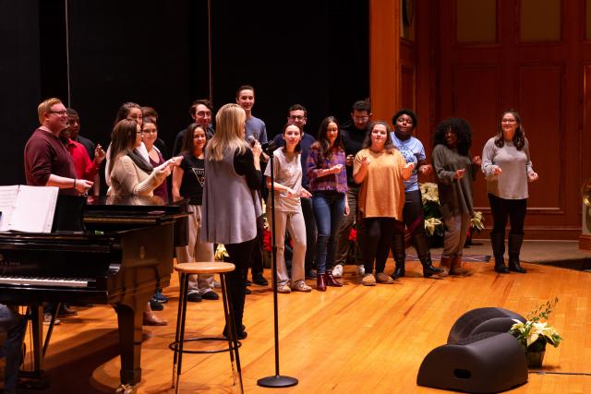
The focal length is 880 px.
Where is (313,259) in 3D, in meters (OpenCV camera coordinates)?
(0.17, 0.58, 8.09)

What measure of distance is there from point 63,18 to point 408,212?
370 centimetres

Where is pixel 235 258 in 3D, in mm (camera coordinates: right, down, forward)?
(-388, 397, 5648)

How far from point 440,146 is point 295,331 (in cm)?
280

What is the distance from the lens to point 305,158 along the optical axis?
25.5 feet

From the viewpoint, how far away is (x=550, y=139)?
34.9 ft

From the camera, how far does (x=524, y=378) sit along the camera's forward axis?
4.77 metres

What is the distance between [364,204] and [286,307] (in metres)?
1.33

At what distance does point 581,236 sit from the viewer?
915 centimetres

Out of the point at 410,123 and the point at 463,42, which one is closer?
the point at 410,123

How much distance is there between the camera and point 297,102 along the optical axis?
9148 millimetres

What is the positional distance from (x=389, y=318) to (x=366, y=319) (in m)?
0.17

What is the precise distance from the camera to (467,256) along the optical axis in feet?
30.6

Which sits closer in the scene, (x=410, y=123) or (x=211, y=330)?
(x=211, y=330)

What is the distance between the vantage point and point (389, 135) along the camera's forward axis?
25.6ft

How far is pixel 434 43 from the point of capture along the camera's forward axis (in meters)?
10.8

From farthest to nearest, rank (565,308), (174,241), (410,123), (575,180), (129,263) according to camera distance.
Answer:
(575,180) > (410,123) > (565,308) > (174,241) > (129,263)

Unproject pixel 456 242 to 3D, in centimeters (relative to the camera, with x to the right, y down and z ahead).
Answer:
(149, 42, 812)

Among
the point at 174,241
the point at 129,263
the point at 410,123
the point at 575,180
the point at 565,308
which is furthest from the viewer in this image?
the point at 575,180

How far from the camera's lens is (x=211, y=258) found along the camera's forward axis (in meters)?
6.88

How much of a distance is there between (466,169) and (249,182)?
3.13 m

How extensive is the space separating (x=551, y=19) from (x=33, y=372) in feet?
26.3
